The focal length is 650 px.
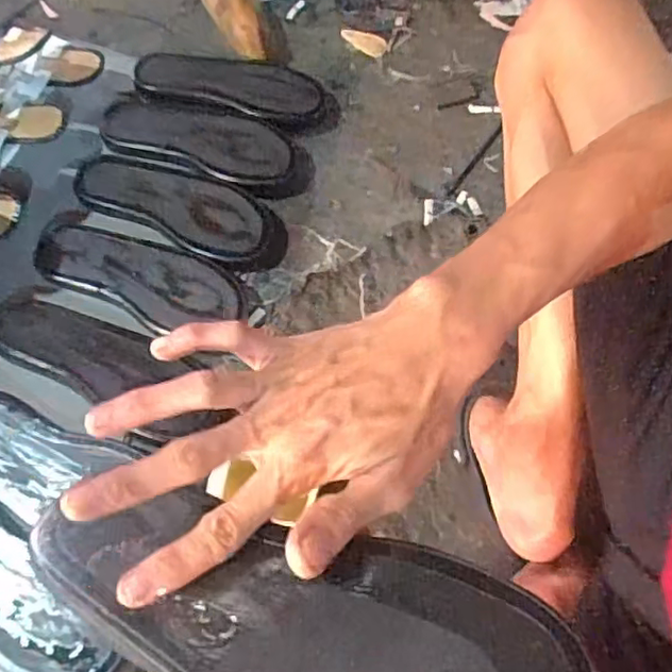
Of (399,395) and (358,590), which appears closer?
(358,590)

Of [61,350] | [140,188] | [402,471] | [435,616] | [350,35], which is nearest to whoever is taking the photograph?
[435,616]

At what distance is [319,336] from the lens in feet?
1.153

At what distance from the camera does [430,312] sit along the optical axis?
1.100 ft

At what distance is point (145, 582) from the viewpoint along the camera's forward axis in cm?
28.8

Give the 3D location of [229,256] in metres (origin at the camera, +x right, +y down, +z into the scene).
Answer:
(-0.123, -0.092, 0.752)

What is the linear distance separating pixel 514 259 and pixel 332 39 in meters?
0.681

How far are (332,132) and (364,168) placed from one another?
72 mm

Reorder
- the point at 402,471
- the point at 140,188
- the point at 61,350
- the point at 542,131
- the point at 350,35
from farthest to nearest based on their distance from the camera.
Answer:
1. the point at 350,35
2. the point at 140,188
3. the point at 61,350
4. the point at 542,131
5. the point at 402,471

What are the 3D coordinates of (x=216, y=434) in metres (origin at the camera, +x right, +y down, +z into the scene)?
(-0.055, 0.045, 0.302)

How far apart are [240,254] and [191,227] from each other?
2.63 inches

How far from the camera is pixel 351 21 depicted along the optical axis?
0.937 metres

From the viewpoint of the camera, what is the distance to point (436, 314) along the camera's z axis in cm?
33.4

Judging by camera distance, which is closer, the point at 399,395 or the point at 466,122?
the point at 399,395

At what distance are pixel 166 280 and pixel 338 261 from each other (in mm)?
201

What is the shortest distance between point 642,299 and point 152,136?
0.614 m

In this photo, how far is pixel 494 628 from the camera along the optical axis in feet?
0.881

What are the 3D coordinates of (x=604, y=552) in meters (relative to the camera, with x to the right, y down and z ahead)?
(0.201, 0.162, 0.491)

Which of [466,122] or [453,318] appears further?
[466,122]

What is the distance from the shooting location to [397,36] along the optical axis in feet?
3.081

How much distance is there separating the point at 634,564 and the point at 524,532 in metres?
0.106

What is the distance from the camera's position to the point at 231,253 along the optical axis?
0.751 m

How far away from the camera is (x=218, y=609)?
0.282m
